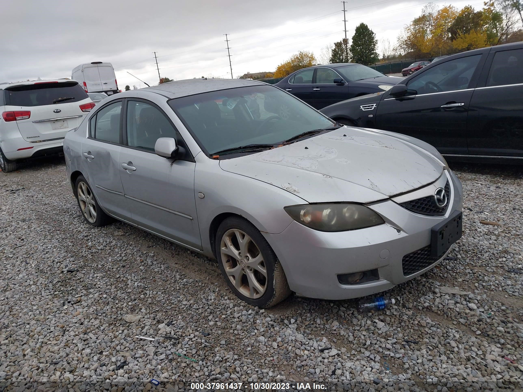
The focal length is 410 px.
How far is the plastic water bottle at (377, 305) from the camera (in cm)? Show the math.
Opposite edges: (359, 307), (395, 300)
Actual span ≈ 25.9 cm
Span in the image = √((395 - 359)² + (307 - 300)²) = 37 px
Distance from the camera = focal length × actual span / span in the image = 410 × 25.9 / 37 = 287.0 cm
